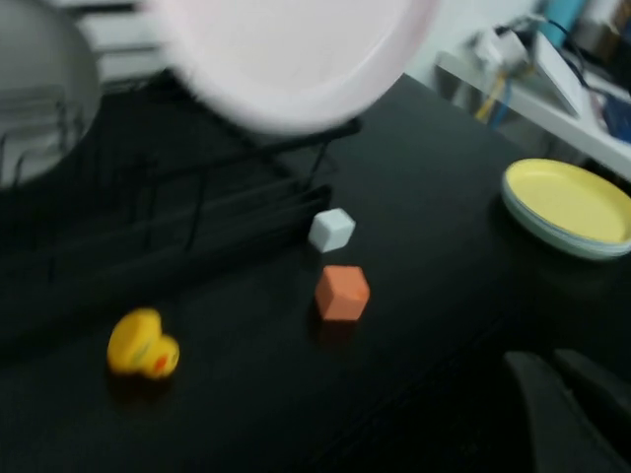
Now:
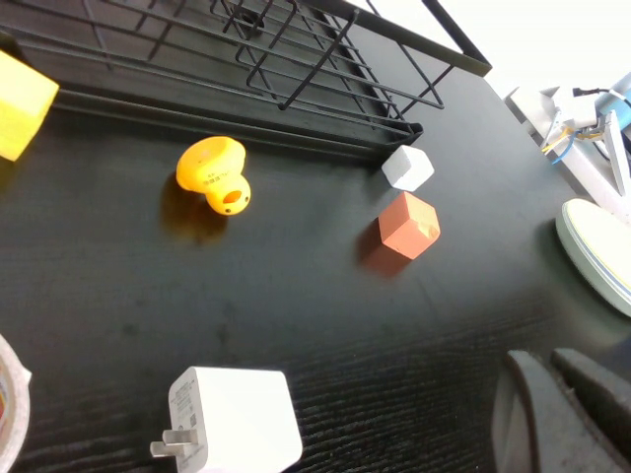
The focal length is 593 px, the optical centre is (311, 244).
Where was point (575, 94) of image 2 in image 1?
[497, 32]
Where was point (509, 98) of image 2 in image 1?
[435, 65]
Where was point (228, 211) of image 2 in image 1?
[162, 375]
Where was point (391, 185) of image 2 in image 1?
[321, 252]
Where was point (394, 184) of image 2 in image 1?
[323, 250]
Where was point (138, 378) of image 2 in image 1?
out of view
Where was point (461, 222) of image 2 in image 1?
[401, 250]
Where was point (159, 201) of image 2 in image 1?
[101, 395]
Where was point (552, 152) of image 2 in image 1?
[495, 102]
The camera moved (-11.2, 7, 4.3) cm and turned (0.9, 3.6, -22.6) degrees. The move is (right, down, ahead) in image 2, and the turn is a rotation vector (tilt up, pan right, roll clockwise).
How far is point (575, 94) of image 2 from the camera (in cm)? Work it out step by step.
In image 1: (497, 32)
Lens distortion: small
Without the rotation = (497, 32) rotated by (-0.9, -3.6, 22.6) degrees = (520, 125)
Disparity in x = 520 - 575 = -55 px
Pixels from centre = 520 - 311 = 209 px
Depth = (focal length * move right - pixels from centre * move ahead) / disparity = (593 * (-11.2) - 209 * 4.3) / (-55) = (-6641.6 - 898.7) / (-55) = -7540.3 / (-55) = 137.1 cm
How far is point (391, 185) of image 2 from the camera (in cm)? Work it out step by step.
In image 1: (321, 252)
Lens distortion: small
Without the rotation = (321, 252) rotated by (-0.9, -3.6, 22.6) degrees = (279, 257)
Disparity in x = 279 - 391 = -112 px
Pixels from centre = 279 - 311 = -32 px
Depth = (focal length * move right - pixels from centre * move ahead) / disparity = (593 * (-11.2) - (-32) * 4.3) / (-112) = (-6641.6 - (-137.6)) / (-112) = -6504 / (-112) = 58.1 cm
